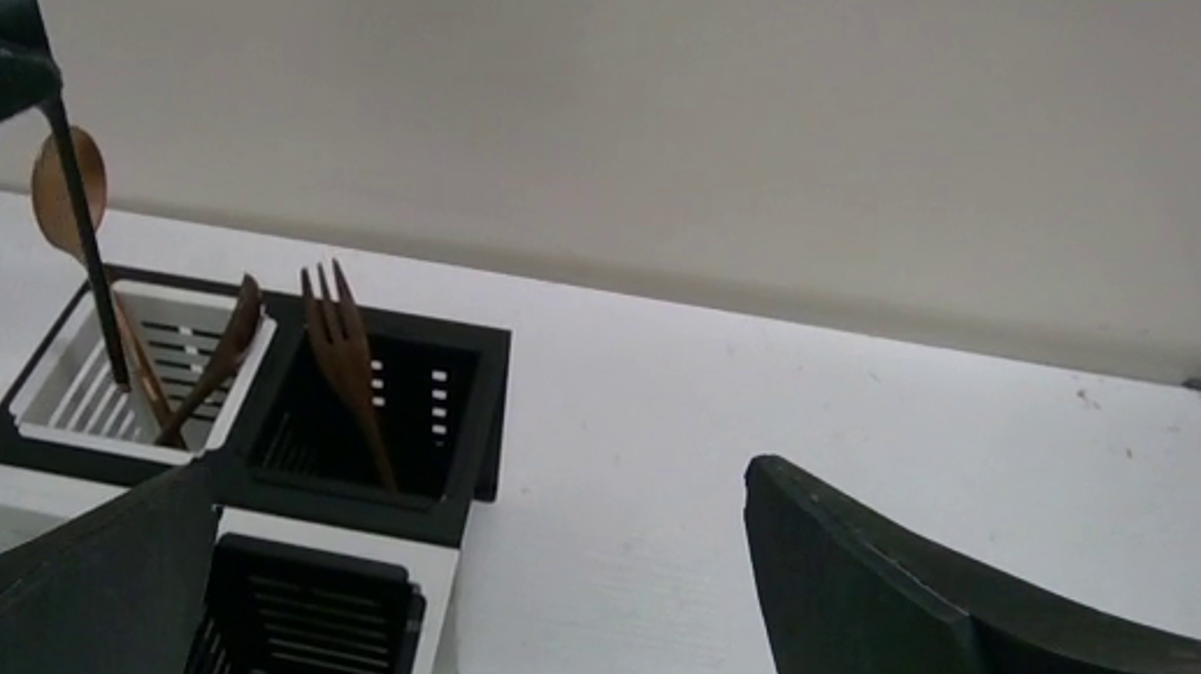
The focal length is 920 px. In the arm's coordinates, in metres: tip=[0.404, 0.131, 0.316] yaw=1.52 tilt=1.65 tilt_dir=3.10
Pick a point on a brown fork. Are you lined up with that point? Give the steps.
Brown fork: pixel (333, 319)
Spot straight below the gripper: below the image
Error right in the image ≈ -0.060 m
Error up in the image ≈ 0.189 m
Image right, in the arm's axes = (cos(yaw), sin(yaw)) = (cos(1.52), sin(1.52)) = (0.051, 0.999)
Image up, in the arm's axes = (-sin(yaw), cos(yaw)) = (-0.999, 0.051)
Move = error right × image right + error up × image up = -0.060 × (0.051, 0.999) + 0.189 × (-0.999, 0.051) = (-0.192, -0.050) m
Target = tip + move = (0.404, 0.131) + (-0.192, -0.050) = (0.212, 0.081) m
Distance to move = √((-0.192)² + (-0.050)²) = 0.198 m
Lined up (within 0.02 m)? 0.198 ≥ 0.02, so no
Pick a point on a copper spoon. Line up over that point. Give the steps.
Copper spoon: pixel (49, 191)
Spot straight below the gripper: below the image
Error right in the image ≈ -0.175 m
Error up in the image ≈ 0.218 m
Image right, in the arm's axes = (cos(yaw), sin(yaw)) = (cos(1.52), sin(1.52)) = (0.051, 0.999)
Image up, in the arm's axes = (-sin(yaw), cos(yaw)) = (-0.999, 0.051)
Move = error right × image right + error up × image up = -0.175 × (0.051, 0.999) + 0.218 × (-0.999, 0.051) = (-0.227, -0.164) m
Target = tip + move = (0.404, 0.131) + (-0.227, -0.164) = (0.177, -0.033) m
Distance to move = √((-0.227)² + (-0.164)²) = 0.280 m
Lined up before the move (within 0.02 m)? 0.280 ≥ 0.02, so no
